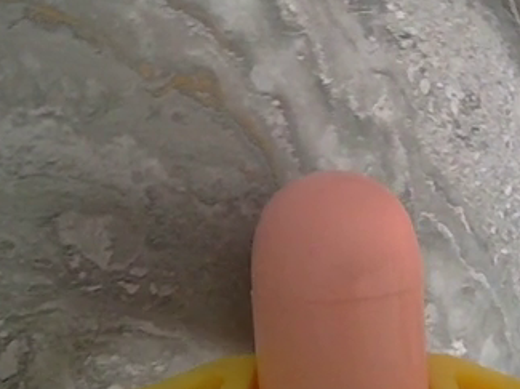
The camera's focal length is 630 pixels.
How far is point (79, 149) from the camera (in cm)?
10.1
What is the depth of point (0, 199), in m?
0.093
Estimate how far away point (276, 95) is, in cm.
12.9
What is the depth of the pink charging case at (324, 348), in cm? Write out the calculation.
Actual size ≈ 2.0 cm
Edges: (257, 351), (426, 344)
Apparent size = sqrt((426 - 257)^2 + (351 - 344)^2) = 169 px
Distance = focal length * actual size / apparent size = 630 * 2.0 / 169 = 7.5 cm
